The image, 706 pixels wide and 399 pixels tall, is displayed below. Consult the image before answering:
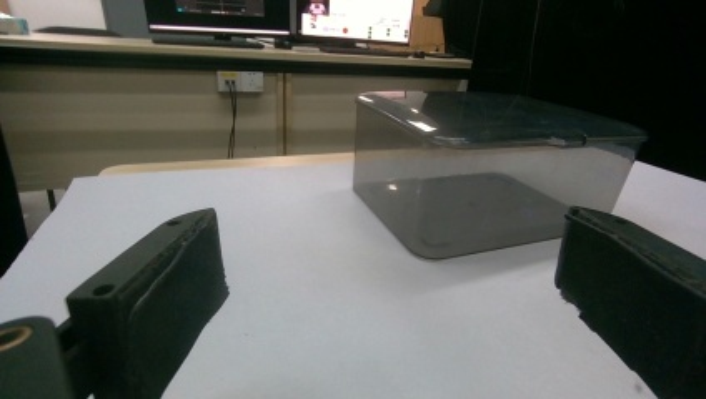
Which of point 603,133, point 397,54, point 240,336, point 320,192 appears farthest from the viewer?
point 397,54

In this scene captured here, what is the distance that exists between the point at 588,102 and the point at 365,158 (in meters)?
1.392

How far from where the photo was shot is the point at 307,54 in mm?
1420

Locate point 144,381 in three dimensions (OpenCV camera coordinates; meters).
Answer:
(-0.036, 0.031, 0.062)

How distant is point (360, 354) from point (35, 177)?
1558mm

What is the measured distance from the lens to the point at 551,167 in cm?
28.7

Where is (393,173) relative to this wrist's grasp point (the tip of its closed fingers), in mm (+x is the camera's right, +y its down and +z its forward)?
(24, -30, 194)

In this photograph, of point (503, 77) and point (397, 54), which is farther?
point (397, 54)

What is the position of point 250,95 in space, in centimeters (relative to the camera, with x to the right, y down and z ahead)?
(-40.9, -41.4, 143.0)

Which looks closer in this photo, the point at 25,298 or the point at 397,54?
the point at 25,298

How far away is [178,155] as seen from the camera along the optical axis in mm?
1422

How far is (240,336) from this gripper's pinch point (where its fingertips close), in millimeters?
139

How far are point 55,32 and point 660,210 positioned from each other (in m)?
2.110

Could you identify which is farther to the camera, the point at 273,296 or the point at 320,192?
the point at 320,192

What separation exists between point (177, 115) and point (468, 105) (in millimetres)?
1297

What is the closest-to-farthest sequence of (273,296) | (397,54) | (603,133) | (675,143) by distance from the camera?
(273,296)
(603,133)
(675,143)
(397,54)

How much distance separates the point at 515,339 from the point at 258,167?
335mm

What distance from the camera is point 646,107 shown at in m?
1.208

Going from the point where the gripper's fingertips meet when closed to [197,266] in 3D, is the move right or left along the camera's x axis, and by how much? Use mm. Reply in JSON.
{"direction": "left", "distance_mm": 45}

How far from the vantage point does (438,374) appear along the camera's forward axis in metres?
0.192

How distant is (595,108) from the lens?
4.465 ft

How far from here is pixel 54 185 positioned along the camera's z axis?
1299mm

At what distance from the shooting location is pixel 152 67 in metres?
1.245

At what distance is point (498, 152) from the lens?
260mm

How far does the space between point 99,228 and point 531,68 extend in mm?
1509

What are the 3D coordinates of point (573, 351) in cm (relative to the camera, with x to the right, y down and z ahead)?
(13.1, 9.0, 21.3)

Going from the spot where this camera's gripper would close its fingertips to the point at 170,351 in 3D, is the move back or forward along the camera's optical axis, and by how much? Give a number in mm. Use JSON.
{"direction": "back", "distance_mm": 44}
